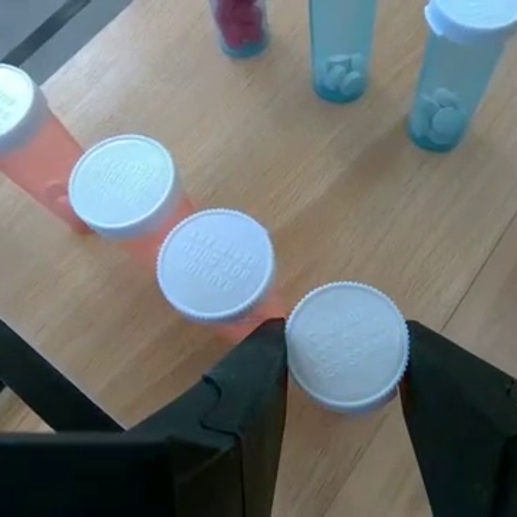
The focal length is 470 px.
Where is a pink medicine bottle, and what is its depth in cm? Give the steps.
Position in the image: (216, 259)
Endpoints: (171, 303), (272, 247)
Span in pixels = √((272 - 171)² + (303 - 247)²) = 115 px
Physical span ≈ 2.5 cm
Distance from the camera = focal length · physical span / span in pixels = 470 · 2.5 / 115 = 10.2 cm
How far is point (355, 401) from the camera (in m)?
0.09
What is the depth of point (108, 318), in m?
0.16
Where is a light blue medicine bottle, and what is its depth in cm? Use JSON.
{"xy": [471, 23], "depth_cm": 11.9}
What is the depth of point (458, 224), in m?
0.17
